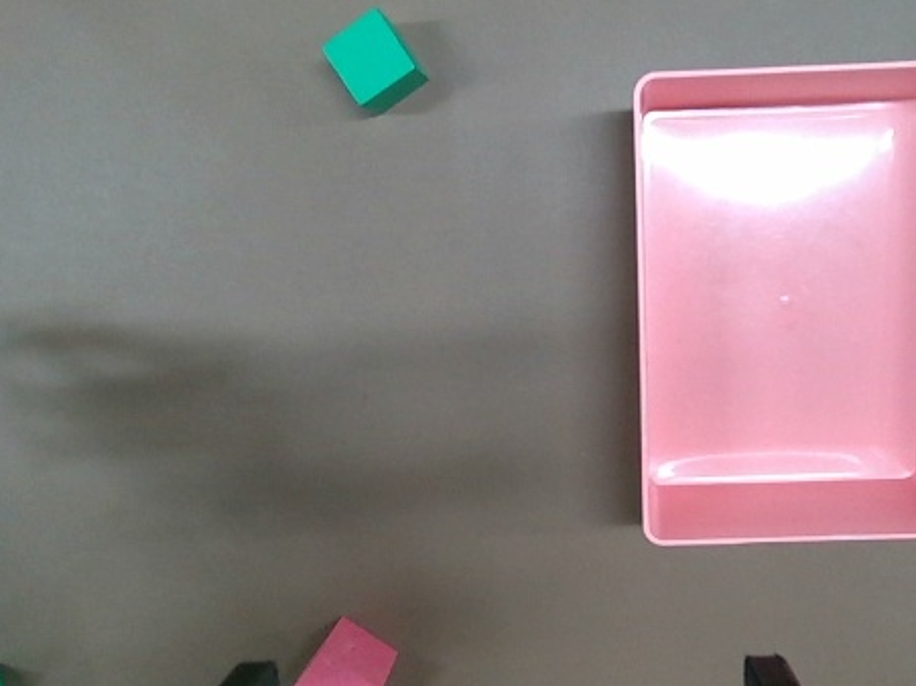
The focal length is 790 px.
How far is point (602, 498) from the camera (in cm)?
66.4
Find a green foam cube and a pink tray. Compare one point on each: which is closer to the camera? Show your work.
Green foam cube: pixel (368, 53), depth: about 54.7 cm
Pink tray: pixel (825, 206), depth: about 60.4 cm
Comparison: 54.7 < 60.4
Closer to the camera: green foam cube
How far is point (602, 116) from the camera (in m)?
0.598
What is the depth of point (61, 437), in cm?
67.0
